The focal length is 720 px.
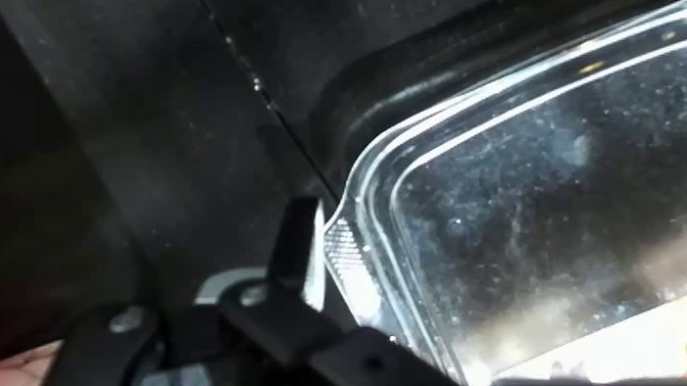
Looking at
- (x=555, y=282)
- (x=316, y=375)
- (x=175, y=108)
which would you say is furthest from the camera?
(x=555, y=282)

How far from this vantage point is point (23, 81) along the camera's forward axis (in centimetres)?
16.5

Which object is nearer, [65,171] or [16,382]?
[65,171]

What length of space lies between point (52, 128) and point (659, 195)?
0.170 metres

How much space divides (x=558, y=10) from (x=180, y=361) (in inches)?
4.87

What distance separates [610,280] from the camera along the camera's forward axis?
23.0 cm

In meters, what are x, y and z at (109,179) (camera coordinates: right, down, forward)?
(-0.058, -0.004, 0.182)

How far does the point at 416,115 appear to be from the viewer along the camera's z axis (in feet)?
0.610

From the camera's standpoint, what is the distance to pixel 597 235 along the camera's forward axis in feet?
0.716

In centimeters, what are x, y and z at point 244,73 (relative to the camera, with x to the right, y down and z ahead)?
(-2.4, -2.9, 17.2)

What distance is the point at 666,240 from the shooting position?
0.224m

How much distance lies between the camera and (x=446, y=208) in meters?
0.203

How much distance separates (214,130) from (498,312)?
0.108 m

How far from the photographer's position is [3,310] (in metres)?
0.197

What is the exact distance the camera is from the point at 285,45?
0.558 ft

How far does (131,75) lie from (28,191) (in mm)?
40

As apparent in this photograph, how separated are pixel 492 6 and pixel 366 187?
5.8 centimetres

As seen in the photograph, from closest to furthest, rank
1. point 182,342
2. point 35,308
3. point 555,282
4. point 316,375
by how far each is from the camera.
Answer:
point 316,375 → point 182,342 → point 35,308 → point 555,282

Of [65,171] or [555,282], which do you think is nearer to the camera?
[65,171]

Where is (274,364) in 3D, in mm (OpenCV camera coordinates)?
(-9, 24, 102)

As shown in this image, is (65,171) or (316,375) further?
(65,171)

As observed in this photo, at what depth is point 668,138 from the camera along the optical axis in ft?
0.668
